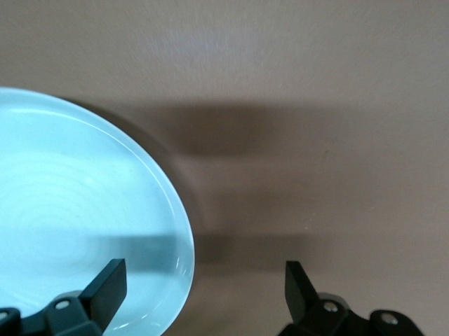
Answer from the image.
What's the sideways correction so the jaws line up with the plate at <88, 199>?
left: 0.073 m
